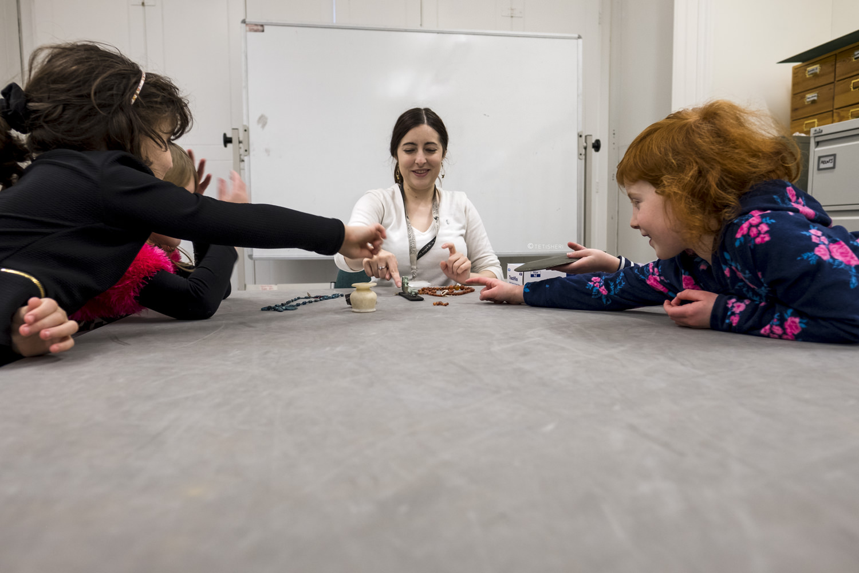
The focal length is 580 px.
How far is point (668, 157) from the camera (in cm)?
103.8
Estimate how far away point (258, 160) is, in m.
2.719
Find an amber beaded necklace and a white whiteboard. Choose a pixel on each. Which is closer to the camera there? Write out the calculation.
Amber beaded necklace: pixel (446, 290), depth ≈ 156.9 cm
White whiteboard: pixel (391, 77), depth ≈ 279.1 cm
Compare the depths: 156.9 < 279.1
Closer to the camera: amber beaded necklace
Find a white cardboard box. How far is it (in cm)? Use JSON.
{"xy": [529, 275], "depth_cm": 180.2}
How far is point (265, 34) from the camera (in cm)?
265.3
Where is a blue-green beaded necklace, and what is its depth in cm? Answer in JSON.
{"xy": [299, 304], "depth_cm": 137.8}
